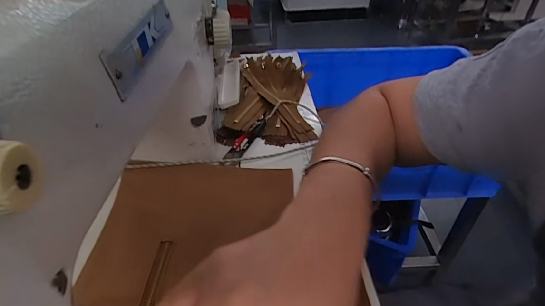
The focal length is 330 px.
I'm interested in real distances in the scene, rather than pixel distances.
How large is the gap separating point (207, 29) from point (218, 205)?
201 mm

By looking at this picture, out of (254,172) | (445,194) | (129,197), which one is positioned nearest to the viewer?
(129,197)

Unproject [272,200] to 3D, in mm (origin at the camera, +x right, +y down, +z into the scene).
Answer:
(0, 53, 363)

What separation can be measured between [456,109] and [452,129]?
0.62 inches

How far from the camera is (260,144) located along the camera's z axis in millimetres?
421

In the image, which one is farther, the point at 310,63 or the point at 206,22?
the point at 310,63

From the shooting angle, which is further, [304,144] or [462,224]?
[462,224]

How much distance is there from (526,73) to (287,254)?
21.5 cm

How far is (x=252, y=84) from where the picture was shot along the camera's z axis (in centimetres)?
51.3

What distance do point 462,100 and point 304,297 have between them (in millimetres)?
208

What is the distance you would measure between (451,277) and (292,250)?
36.92 inches

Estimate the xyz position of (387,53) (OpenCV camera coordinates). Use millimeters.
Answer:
(298, -257, 840)

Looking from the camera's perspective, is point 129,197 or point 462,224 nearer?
point 129,197

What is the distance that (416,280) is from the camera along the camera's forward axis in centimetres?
96.0

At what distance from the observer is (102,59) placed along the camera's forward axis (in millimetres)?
142

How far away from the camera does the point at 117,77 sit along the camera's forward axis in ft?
0.497

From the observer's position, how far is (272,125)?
441 mm

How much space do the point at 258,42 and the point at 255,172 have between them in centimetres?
220.5

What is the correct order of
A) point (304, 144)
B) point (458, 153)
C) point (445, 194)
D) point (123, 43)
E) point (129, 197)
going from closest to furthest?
point (123, 43) → point (458, 153) → point (129, 197) → point (304, 144) → point (445, 194)

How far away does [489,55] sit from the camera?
260 mm

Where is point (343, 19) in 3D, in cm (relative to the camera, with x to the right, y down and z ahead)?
(57.8, -109.2, 266.6)

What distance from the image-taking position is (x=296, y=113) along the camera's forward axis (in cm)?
46.5

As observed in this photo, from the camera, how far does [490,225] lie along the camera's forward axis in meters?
0.845
